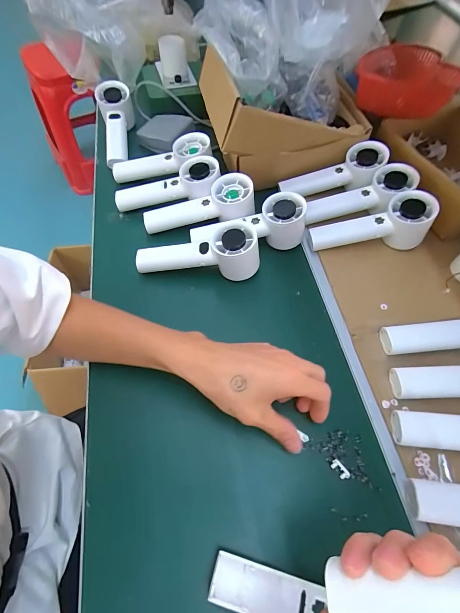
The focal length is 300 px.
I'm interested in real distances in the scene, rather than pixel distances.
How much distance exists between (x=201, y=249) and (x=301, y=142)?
21.1 centimetres

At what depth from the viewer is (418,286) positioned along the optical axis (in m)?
0.395

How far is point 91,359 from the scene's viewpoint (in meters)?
0.319

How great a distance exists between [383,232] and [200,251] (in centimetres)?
24.5

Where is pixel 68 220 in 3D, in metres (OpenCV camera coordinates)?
(-0.911, -0.480, 1.734)

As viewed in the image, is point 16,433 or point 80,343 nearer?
point 80,343

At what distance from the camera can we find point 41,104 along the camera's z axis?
123.3 cm

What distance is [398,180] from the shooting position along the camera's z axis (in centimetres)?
42.5

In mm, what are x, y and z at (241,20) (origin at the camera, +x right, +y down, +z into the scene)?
(14, -348, 383)

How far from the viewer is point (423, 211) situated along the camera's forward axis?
0.395 metres

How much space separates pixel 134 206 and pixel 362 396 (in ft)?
1.330

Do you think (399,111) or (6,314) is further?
(399,111)

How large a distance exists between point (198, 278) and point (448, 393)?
0.324 m

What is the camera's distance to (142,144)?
0.541m

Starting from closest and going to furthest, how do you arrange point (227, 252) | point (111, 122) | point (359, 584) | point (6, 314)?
1. point (359, 584)
2. point (6, 314)
3. point (227, 252)
4. point (111, 122)

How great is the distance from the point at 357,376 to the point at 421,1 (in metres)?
1.201

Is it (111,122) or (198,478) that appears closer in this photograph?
(198,478)

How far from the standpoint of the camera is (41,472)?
0.396m

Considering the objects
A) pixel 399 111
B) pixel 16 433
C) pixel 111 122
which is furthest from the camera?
pixel 111 122

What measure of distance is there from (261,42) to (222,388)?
0.397 m

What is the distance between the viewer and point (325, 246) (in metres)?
0.428

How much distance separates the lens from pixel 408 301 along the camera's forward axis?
38.6cm

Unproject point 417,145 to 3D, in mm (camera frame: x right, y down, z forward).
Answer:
(324, -278, 537)
